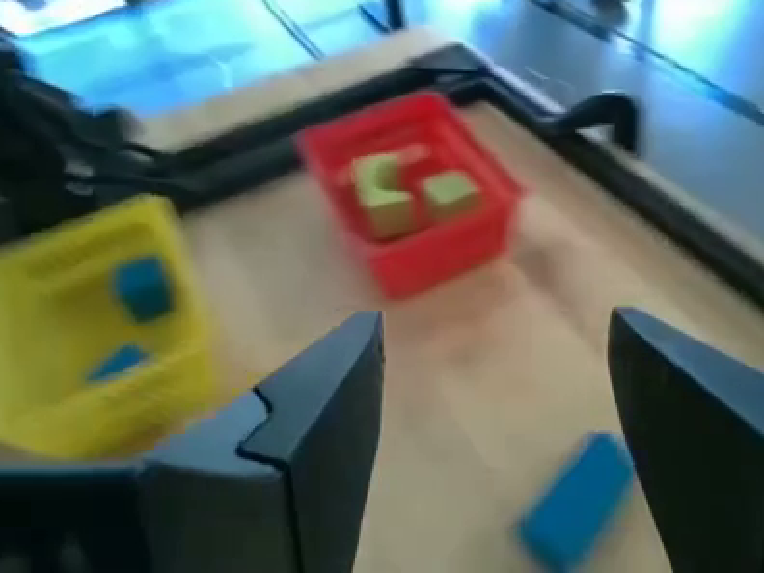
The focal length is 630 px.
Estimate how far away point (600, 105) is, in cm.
49.4
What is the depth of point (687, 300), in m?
0.387
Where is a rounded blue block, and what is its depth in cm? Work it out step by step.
Pixel: (572, 496)
Opposite edges: (553, 480), (608, 525)
Size in the image = √((608 − 553)² + (525 − 480)²) = 71 px
True size ≈ 3.0 cm
Depth = focal length × true size / size in the image = 630 × 3.0 / 71 = 26.6 cm
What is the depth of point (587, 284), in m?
0.406
